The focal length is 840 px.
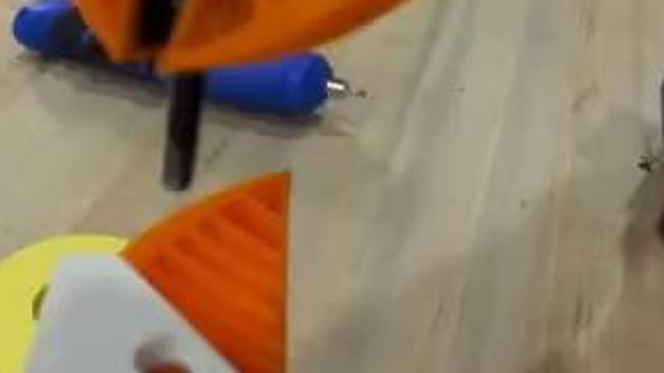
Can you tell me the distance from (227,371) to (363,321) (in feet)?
0.846

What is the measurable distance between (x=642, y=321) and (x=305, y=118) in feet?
0.723

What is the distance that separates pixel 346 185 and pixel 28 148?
0.590ft

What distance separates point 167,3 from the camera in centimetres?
13.0

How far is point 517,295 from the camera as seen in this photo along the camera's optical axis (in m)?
0.411

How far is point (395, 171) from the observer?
1.577 ft

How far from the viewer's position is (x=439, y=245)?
0.434m

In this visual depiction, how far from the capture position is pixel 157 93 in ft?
1.708

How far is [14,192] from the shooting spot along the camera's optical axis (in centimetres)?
43.2

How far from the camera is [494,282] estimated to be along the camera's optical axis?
16.40 inches

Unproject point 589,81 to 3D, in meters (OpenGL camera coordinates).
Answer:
(0.174, 0.072, -0.582)

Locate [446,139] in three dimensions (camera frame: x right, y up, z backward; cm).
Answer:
(6.8, 2.9, -51.1)

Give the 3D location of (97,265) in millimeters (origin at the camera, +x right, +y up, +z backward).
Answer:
(-36, -12, -128)

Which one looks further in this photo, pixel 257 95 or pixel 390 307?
pixel 257 95

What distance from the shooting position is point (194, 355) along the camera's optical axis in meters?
0.133

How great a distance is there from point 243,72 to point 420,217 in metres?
0.135

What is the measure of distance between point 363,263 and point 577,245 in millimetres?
115

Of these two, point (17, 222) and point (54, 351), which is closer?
point (54, 351)

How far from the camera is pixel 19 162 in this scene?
451 mm

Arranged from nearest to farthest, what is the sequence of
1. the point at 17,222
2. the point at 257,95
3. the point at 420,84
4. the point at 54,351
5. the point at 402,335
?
the point at 54,351, the point at 402,335, the point at 17,222, the point at 257,95, the point at 420,84

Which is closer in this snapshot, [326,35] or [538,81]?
[326,35]

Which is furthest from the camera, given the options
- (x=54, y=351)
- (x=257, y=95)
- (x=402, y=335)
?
(x=257, y=95)

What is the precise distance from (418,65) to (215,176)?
0.190m
